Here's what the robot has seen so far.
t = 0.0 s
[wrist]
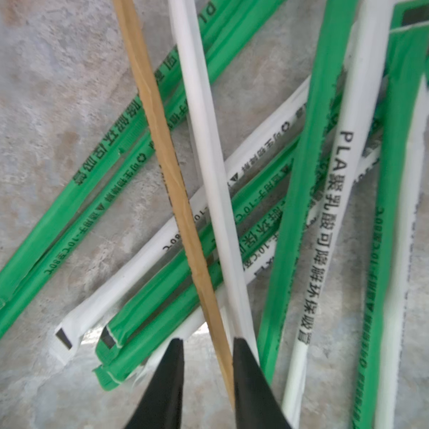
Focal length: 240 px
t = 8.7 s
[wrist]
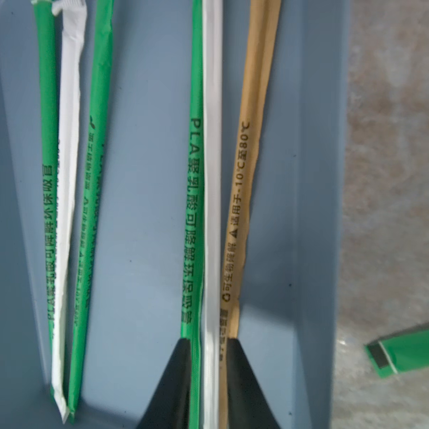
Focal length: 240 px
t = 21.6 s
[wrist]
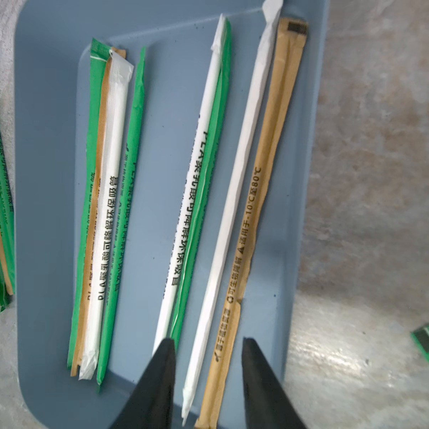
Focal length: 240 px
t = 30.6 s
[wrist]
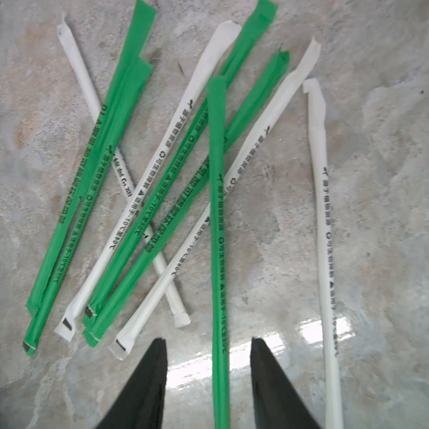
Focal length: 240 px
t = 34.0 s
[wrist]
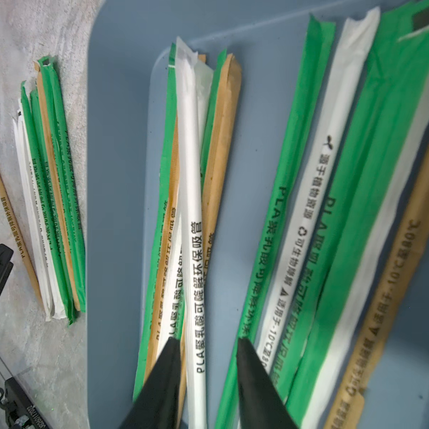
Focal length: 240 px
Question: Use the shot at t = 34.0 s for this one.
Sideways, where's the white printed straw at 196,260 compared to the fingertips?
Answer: 1.2 cm left.

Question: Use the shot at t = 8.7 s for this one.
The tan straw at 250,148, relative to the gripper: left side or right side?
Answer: Right.

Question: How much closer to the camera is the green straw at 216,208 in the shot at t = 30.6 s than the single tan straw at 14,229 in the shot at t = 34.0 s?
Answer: 16.0 cm.

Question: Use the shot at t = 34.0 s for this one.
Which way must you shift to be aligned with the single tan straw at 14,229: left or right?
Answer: Left.

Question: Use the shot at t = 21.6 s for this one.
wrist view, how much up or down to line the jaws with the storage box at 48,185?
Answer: 2.6 cm up.

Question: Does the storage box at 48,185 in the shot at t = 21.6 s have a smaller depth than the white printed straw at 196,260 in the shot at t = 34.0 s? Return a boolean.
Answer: False

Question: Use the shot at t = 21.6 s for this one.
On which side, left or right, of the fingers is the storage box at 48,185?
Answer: Left.

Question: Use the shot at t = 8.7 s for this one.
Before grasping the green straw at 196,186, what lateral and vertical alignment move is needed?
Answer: 0.9 cm left; 5.0 cm up.

